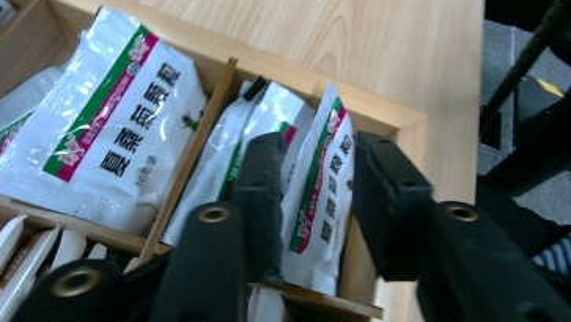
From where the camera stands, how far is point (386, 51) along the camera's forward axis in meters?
0.251

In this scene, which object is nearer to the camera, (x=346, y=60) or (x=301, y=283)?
(x=301, y=283)

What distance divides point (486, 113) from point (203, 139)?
0.256m

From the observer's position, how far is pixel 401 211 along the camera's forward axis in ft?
0.244

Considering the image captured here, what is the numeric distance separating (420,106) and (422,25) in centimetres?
7.8

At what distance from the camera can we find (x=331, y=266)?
0.361ft

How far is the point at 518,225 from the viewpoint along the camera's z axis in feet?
0.978

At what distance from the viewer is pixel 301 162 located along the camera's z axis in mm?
107

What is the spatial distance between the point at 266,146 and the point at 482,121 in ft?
0.854

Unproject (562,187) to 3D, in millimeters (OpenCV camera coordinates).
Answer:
(943, 91, 1123)

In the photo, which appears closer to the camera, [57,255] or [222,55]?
[57,255]

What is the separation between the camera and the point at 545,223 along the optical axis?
30.8 cm

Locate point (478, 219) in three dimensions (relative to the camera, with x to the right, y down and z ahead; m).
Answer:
(0.040, 0.012, 0.069)

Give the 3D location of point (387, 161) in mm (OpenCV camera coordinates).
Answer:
(26, 0, 86)

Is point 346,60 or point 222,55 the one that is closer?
point 222,55

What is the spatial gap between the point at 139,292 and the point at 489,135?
4.080 feet

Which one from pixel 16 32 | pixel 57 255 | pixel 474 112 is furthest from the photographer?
pixel 474 112

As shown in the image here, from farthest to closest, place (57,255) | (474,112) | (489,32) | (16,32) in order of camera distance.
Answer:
(489,32)
(474,112)
(16,32)
(57,255)

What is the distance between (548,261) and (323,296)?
0.259m

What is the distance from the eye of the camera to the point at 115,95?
0.112 metres

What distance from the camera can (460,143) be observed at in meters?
0.233

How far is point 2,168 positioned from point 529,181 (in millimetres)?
505

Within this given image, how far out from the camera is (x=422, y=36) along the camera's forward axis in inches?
10.46
